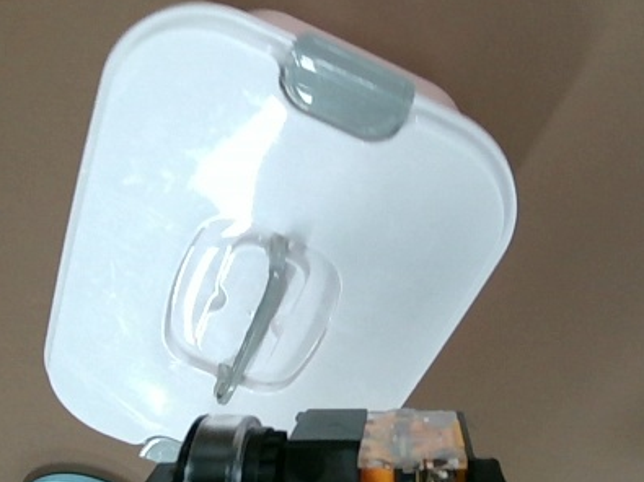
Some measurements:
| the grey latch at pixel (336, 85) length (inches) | 2.6 |
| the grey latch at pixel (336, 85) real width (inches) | 1.4 |
